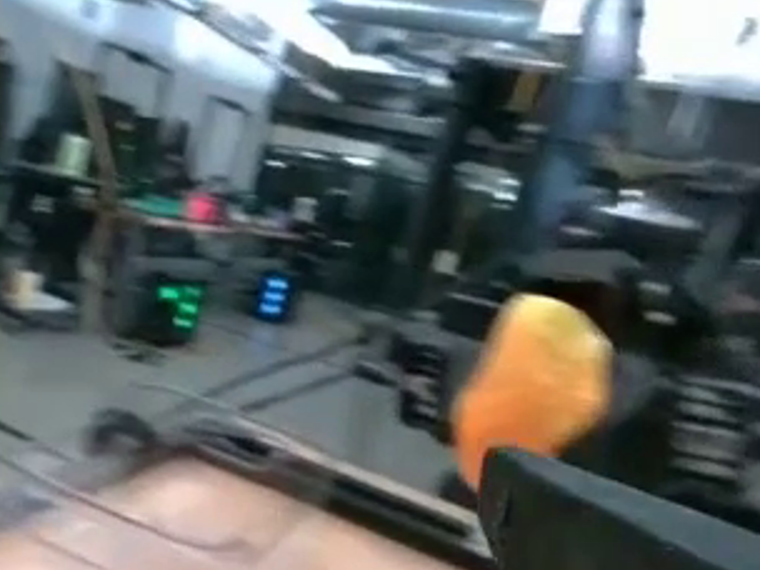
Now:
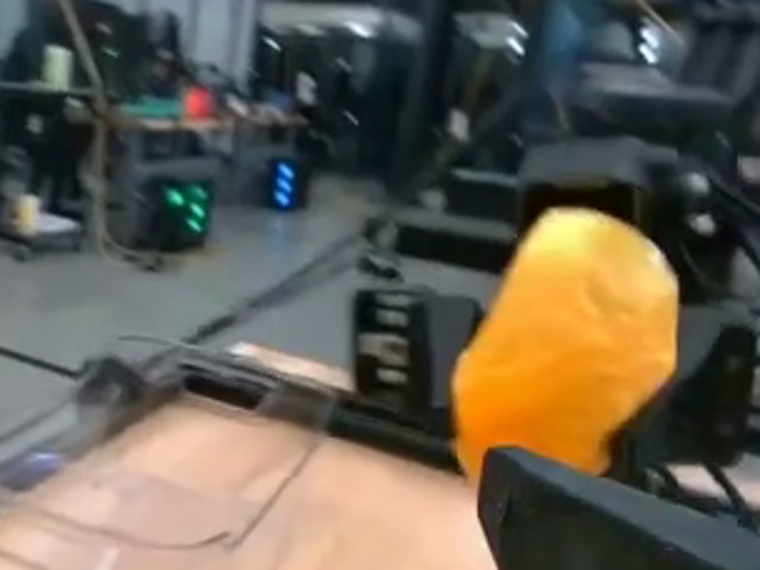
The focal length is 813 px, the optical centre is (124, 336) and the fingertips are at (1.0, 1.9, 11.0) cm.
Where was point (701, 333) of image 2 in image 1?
[637, 391]
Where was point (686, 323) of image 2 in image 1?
[622, 380]
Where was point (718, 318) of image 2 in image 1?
[654, 383]
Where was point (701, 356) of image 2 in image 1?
[636, 407]
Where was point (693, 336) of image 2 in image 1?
[630, 392]
